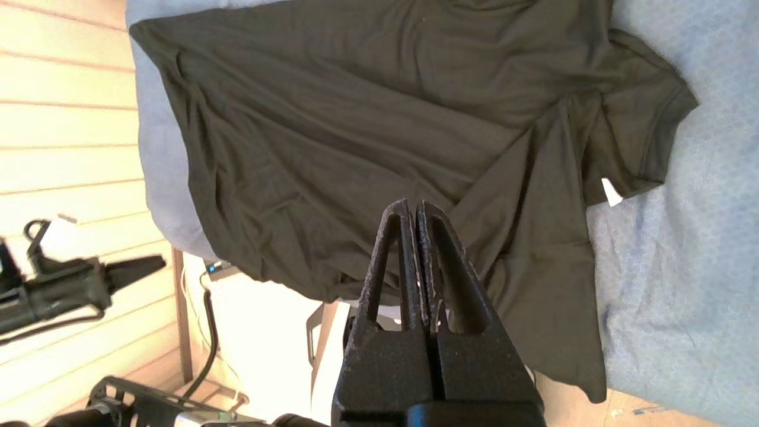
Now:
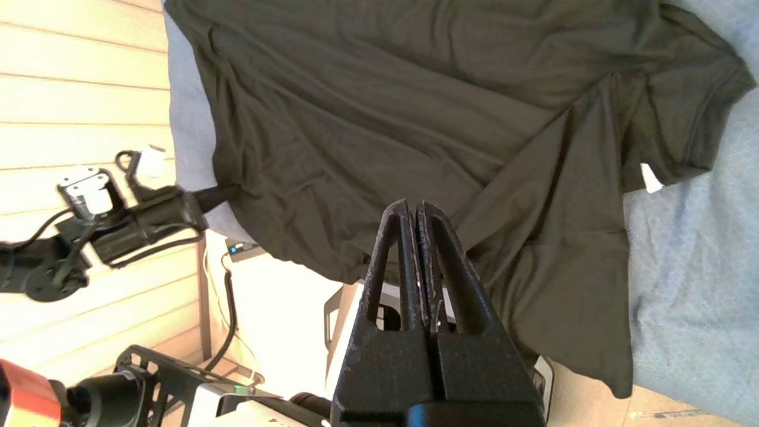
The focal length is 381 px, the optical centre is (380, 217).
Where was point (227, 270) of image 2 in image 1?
[206, 289]
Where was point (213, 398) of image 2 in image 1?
[193, 425]
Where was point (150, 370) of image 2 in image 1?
[126, 401]
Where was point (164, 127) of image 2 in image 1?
[134, 148]
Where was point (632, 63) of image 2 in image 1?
[587, 83]
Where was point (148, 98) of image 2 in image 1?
[117, 118]
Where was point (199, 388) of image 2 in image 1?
[178, 417]
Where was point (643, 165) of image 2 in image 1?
[603, 179]
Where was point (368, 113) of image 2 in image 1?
[339, 134]
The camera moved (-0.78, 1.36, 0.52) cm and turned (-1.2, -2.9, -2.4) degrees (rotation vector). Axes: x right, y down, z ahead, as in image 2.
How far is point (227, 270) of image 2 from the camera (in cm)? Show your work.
Same point in image 1: (206, 289)
Lens distortion: small
Corrected for the turn = (206, 289) rotated by (1.2, 2.9, 2.4) degrees = (227, 273)
Disparity in y = 273 - 270 = 3 px, too small to triangulate
Depth by eye ≈ 164.6 cm
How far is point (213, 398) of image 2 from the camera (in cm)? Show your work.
Same point in image 1: (193, 425)
Lens distortion: small
Corrected for the turn = (193, 425) rotated by (1.2, 2.9, 2.4) degrees = (210, 403)
Disparity in y = 403 - 398 = 5 px, too small to triangulate
Depth by eye ≈ 58.3 cm
